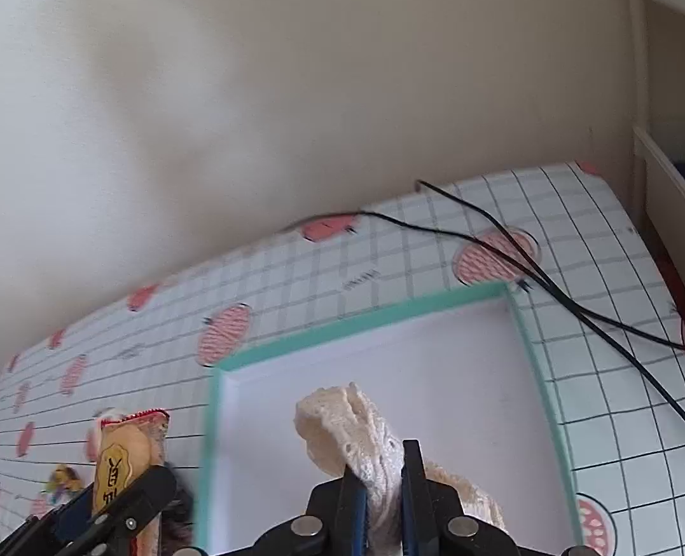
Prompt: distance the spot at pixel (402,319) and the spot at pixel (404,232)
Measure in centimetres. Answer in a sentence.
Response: A straight line from the spot at pixel (402,319) to the spot at pixel (404,232) would be 11.2 cm long.

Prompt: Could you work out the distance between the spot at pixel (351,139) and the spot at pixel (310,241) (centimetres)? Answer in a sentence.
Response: In the real scene, the spot at pixel (351,139) and the spot at pixel (310,241) are separated by 12.6 cm, point to point.

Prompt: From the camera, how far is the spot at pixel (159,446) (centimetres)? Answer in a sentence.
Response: The spot at pixel (159,446) lies at roughly 16.5 cm from the camera.

